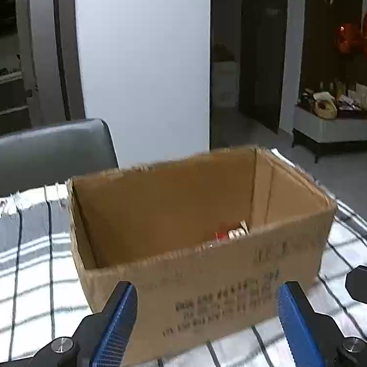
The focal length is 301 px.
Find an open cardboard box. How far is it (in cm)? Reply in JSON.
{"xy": [201, 250], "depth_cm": 21.4}
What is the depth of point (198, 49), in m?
1.232
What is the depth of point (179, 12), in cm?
110.7
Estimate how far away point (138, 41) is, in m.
1.127
